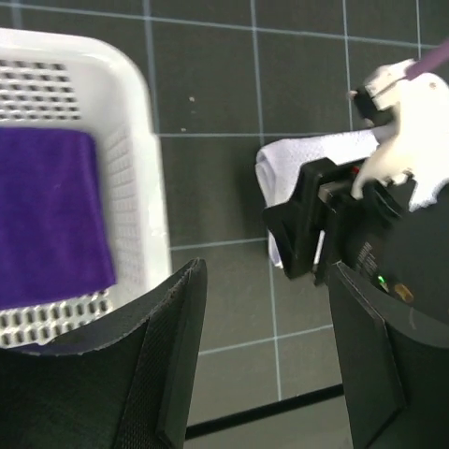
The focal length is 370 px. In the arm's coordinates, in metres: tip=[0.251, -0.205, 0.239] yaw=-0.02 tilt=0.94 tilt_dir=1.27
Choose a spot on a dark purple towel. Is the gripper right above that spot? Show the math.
Dark purple towel: at (43, 253)
Spot straight below the gripper: (188, 247)
Error right in the image ≈ -0.119 m
Error up in the image ≈ -0.002 m
Image right, in the arm's axes = (cos(yaw), sin(yaw)) = (cos(-0.02), sin(-0.02)) = (1.000, -0.020)
Image up, in the arm's axes = (-sin(yaw), cos(yaw)) = (0.020, 1.000)
Move = error right * image right + error up * image up = -0.119 * (1.000, -0.020) + (-0.002) * (0.020, 1.000) = (-0.119, 0.000) m
Target = tip + move = (0.251, -0.205) + (-0.119, 0.000) = (0.132, -0.205) m
Length of the move = sqrt((-0.119)^2 + 0.000^2) = 0.119 m
Lined up (within 0.02 m)? 0.119 >= 0.02, so no
